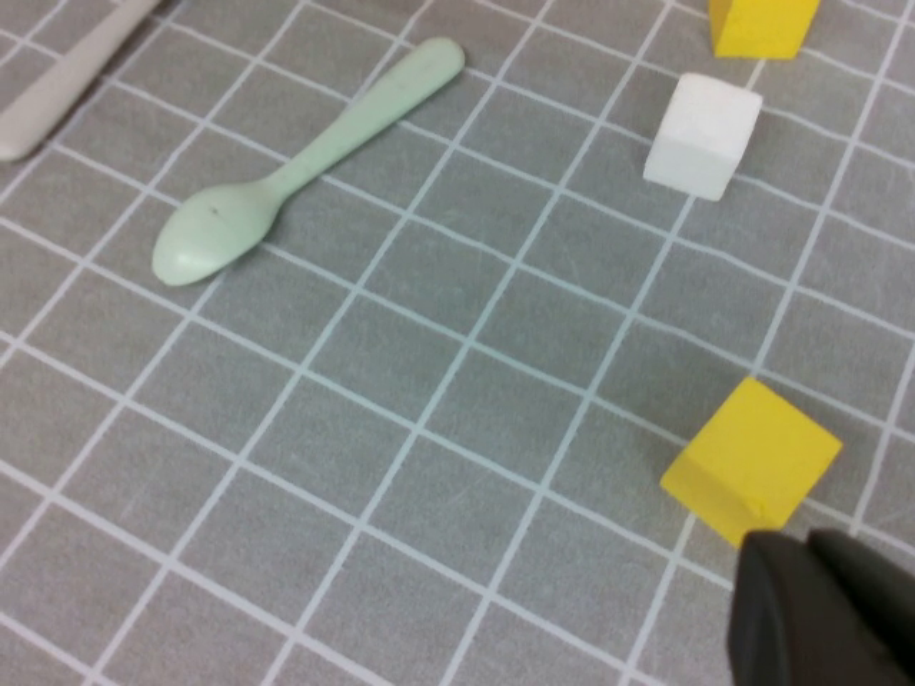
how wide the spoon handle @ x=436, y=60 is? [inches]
0.6 inches
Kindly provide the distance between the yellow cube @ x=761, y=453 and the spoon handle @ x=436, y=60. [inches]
8.2 inches
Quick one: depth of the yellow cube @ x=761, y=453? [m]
0.262 metres
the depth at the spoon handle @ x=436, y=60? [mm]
361 millimetres
